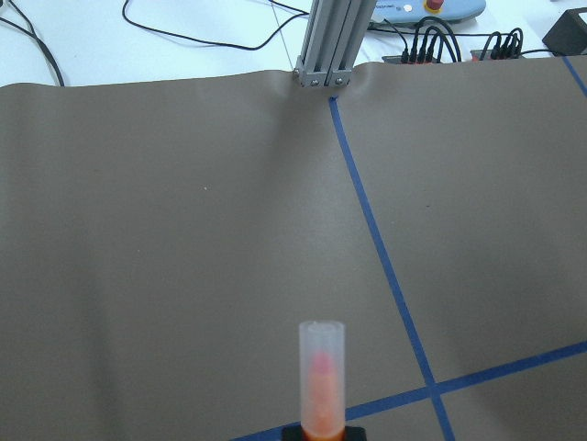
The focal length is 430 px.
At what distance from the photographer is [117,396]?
35.6 cm

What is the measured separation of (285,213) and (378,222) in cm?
10.4

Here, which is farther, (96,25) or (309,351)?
(96,25)

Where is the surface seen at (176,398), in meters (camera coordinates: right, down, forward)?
(-0.100, 0.150, 0.363)

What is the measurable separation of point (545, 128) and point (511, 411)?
15.03 inches

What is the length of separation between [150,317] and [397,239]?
26.5cm

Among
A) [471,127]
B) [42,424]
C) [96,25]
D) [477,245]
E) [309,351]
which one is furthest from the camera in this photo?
[96,25]

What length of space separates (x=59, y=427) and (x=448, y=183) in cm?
46.3

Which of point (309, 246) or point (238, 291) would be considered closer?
point (238, 291)

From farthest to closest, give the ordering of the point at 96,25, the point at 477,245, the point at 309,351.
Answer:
1. the point at 96,25
2. the point at 477,245
3. the point at 309,351

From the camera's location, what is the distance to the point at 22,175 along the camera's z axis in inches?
16.91

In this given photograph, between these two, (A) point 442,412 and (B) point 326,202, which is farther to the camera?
(B) point 326,202

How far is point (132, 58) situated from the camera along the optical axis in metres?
0.66

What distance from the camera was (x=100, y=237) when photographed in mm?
415

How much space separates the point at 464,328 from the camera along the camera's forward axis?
1.422 ft

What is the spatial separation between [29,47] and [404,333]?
664 mm

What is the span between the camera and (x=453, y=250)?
47.2 centimetres

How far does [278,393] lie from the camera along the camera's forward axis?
37.7cm

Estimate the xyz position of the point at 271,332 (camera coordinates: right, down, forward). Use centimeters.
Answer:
(-2.1, 10.3, 40.0)

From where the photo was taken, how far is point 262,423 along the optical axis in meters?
0.36

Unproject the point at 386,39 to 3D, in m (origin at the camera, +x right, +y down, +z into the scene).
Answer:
(0.167, -0.329, 0.765)

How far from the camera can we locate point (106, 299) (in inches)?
15.34

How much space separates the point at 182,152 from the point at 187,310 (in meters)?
0.18
